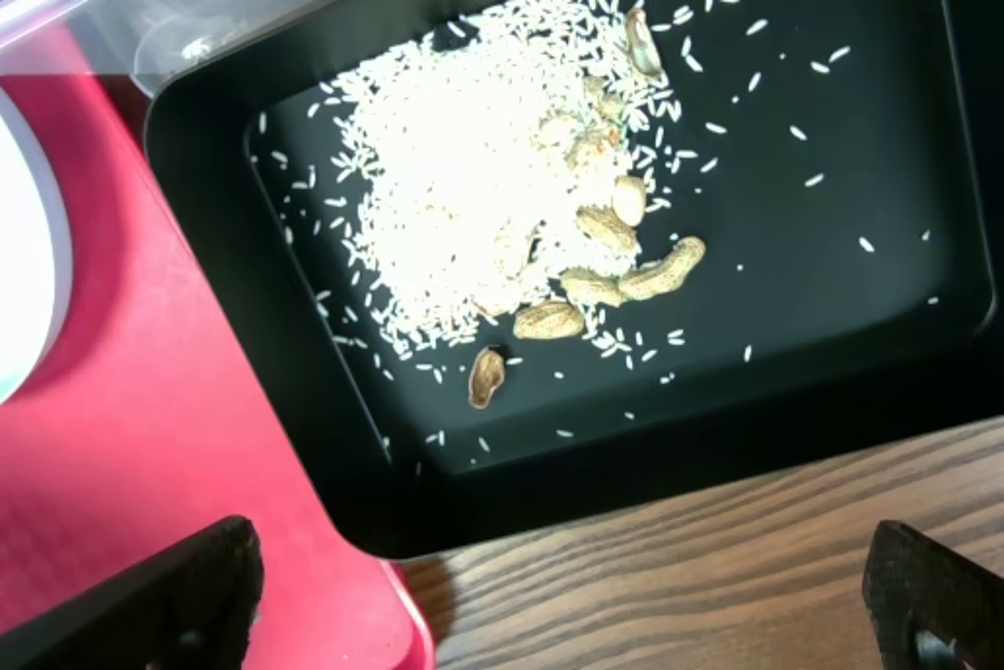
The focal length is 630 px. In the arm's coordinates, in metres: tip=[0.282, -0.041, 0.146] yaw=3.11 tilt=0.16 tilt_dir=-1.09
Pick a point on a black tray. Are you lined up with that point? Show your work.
Black tray: at (938, 117)
Where the gripper would land: (596, 298)
Gap right in the picture ~ 0.113 m
Gap up in the picture ~ 0.066 m
Picture right, in the arm's axes = (cos(yaw), sin(yaw)) = (cos(3.11), sin(3.11)) = (-1.000, 0.032)
Picture up, in the arm's axes = (-sin(yaw), cos(yaw)) = (-0.032, -1.000)
Move = gap right * picture right + gap up * picture up = 0.113 * (-1.000, 0.032) + 0.066 * (-0.032, -1.000) = (-0.115, -0.062) m
Goal = tip + move = (0.282, -0.041) + (-0.115, -0.062) = (0.167, -0.103) m
Distance to move = sqrt((-0.115)**2 + (-0.062)**2) = 0.131 m
Lined up (within 0.02 m)? 0.131 >= 0.02, so no
